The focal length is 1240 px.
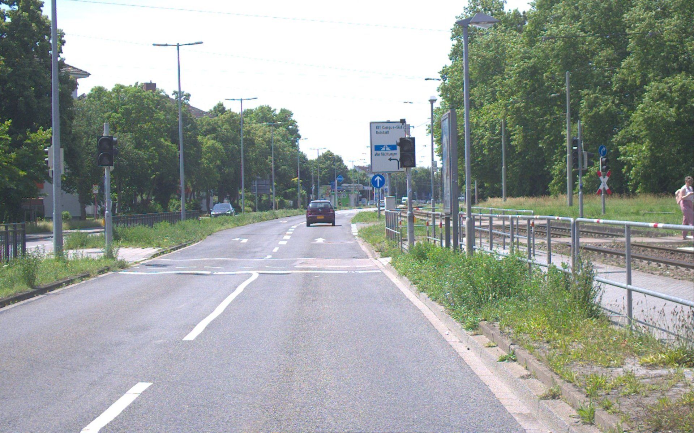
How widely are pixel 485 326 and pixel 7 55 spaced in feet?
213

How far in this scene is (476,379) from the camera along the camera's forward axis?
1015 centimetres

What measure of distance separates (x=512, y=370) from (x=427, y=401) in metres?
1.22

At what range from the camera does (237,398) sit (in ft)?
30.4

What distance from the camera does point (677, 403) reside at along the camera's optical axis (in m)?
7.32

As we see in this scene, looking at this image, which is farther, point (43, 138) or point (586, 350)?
point (43, 138)

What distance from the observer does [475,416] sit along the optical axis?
335 inches

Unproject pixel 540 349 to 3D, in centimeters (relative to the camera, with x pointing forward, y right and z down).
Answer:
(1001, 158, 111)

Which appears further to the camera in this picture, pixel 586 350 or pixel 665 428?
pixel 586 350

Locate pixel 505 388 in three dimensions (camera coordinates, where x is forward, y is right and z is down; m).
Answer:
(9.74, 1.26, 1.38)

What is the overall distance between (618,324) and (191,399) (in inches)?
165

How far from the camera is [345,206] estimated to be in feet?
226

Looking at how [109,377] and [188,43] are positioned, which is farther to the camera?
[188,43]

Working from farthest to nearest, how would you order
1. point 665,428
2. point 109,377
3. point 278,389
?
point 109,377
point 278,389
point 665,428

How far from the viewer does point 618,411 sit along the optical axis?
7.08 metres

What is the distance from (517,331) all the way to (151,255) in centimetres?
2174

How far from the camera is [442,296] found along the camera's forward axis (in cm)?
1678

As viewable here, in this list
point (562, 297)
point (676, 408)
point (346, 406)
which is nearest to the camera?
point (676, 408)

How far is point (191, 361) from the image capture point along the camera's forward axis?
11273 millimetres

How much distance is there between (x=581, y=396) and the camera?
317 inches

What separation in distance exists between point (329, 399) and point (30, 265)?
15.5 meters

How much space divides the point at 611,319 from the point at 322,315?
4.95 m

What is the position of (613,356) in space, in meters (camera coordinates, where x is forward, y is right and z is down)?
(9.44, 2.05, 1.09)
